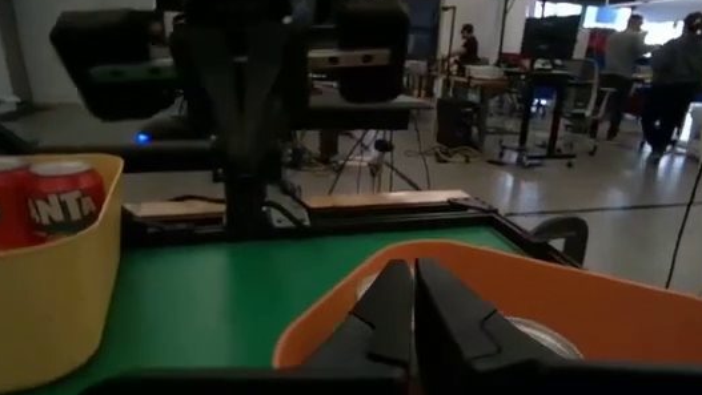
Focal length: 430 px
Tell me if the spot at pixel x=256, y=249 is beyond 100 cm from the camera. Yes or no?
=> no
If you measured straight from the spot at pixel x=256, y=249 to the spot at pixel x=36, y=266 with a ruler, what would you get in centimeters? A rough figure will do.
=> From the spot at pixel x=256, y=249 to the spot at pixel x=36, y=266 it is 29 cm.
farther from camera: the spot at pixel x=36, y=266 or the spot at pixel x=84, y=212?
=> Looking at the spot at pixel x=36, y=266 and the spot at pixel x=84, y=212, the one further back is the spot at pixel x=84, y=212.
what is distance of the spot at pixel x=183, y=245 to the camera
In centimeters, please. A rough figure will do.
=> Seen from the camera, the spot at pixel x=183, y=245 lies at a depth of 56 cm.
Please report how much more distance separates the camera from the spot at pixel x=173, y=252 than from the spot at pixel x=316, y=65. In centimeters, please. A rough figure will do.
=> The distance from the camera to the spot at pixel x=173, y=252 exceeds that to the spot at pixel x=316, y=65 by 28 cm.
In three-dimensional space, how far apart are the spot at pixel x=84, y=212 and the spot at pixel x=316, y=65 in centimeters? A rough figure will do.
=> The vector from the spot at pixel x=84, y=212 to the spot at pixel x=316, y=65 has a length of 30 cm.
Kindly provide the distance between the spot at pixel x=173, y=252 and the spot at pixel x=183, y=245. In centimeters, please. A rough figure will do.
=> The distance from the spot at pixel x=173, y=252 to the spot at pixel x=183, y=245 is 2 cm.
